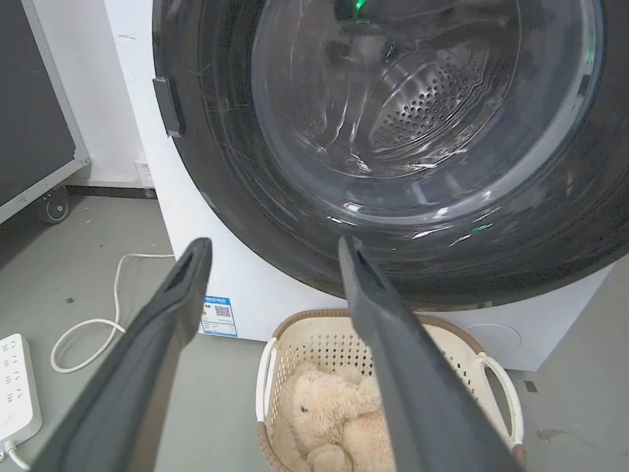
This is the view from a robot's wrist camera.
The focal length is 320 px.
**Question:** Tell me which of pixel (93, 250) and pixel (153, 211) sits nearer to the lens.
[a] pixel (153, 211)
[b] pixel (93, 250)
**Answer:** b

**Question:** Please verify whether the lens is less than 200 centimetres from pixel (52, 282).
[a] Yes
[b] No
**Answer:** a

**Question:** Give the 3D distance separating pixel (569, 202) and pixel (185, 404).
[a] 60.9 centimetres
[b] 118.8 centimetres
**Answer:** a

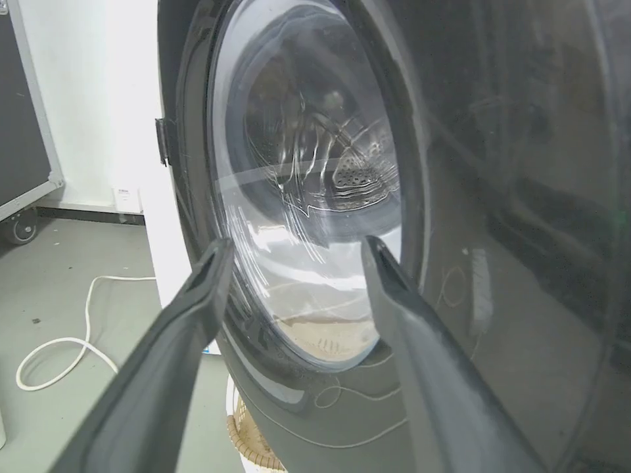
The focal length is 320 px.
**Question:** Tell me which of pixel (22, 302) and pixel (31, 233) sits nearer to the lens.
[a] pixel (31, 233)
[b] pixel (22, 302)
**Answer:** b

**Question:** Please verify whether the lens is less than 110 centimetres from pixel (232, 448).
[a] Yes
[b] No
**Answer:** a

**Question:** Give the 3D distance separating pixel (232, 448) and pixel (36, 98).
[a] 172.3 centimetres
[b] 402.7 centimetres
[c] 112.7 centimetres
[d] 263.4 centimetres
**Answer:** c

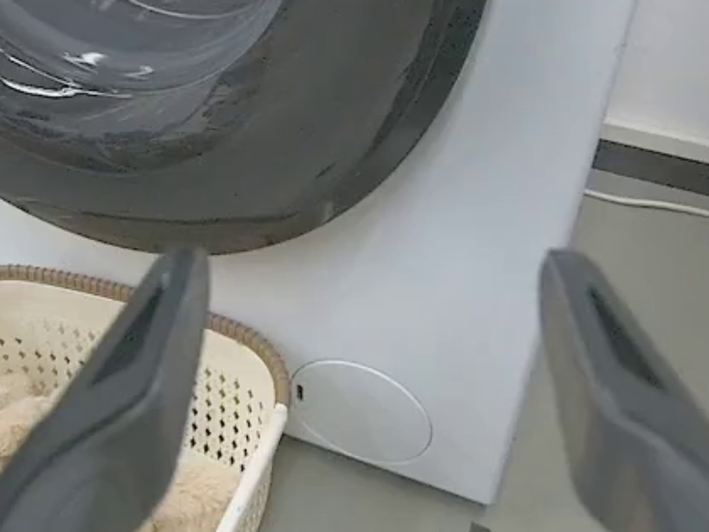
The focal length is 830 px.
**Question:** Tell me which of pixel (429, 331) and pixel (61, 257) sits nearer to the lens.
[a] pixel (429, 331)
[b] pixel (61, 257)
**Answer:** a

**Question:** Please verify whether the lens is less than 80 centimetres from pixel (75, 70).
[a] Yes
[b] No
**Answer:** a

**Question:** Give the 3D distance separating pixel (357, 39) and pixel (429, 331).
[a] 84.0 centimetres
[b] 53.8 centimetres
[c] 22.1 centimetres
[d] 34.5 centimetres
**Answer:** c

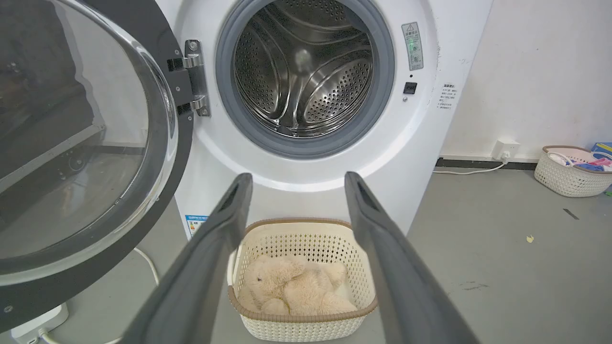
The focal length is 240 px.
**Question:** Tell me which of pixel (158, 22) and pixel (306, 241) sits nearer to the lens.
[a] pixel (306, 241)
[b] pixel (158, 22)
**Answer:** b

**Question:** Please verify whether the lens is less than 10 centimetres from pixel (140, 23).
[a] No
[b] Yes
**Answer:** a

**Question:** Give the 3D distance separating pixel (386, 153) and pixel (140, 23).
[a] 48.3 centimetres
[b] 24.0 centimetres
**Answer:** a

